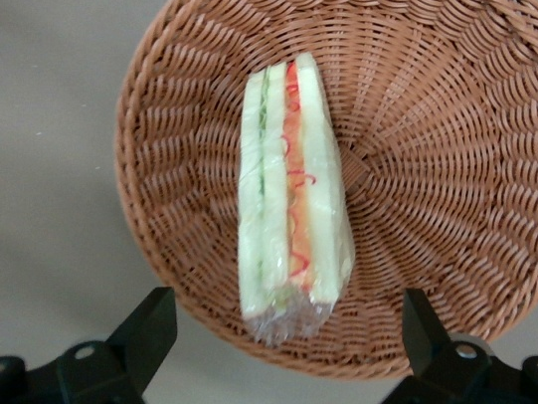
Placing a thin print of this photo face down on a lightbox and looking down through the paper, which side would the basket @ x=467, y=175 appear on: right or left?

left

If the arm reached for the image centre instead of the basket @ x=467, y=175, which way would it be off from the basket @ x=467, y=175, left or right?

left

